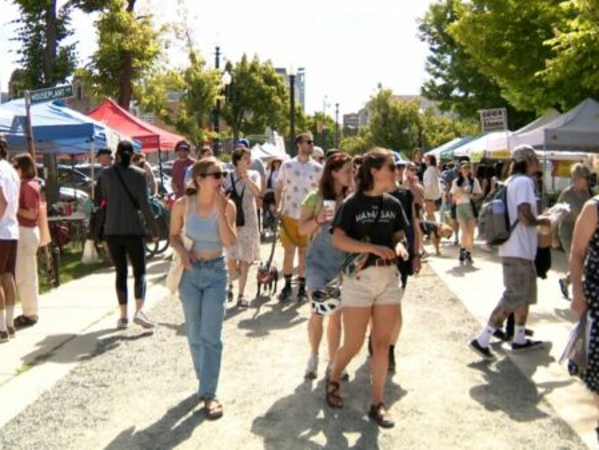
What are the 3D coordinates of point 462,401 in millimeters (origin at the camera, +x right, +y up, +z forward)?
(1169, -1265, 5121)

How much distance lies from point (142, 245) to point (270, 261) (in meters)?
2.20

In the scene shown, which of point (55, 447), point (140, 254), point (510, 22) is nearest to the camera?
point (55, 447)

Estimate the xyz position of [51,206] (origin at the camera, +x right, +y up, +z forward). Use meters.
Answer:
(-5.12, 0.39, 14.93)

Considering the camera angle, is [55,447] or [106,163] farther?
[106,163]

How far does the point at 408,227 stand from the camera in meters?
4.85

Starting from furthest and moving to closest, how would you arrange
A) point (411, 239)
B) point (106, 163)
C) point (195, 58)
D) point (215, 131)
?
point (195, 58), point (215, 131), point (106, 163), point (411, 239)

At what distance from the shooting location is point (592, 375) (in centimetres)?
422

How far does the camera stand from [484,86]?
30109mm

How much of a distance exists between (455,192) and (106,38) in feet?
42.1

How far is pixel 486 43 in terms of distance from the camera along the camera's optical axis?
1852 centimetres

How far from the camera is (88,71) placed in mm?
22391

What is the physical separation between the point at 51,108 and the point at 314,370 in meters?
9.03

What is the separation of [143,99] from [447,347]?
851 inches

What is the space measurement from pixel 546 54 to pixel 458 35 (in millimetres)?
3766

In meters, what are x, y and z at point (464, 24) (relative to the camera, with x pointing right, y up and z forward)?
(4.57, 5.53, 19.69)

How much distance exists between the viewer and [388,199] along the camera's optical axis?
4.65 metres

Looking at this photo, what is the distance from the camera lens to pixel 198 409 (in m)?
4.97

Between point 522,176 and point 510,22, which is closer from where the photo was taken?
point 522,176

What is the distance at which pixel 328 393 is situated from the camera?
5.04 meters

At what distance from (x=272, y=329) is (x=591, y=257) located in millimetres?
3864

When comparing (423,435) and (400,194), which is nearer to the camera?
(423,435)

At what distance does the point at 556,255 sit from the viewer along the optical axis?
41.6 ft
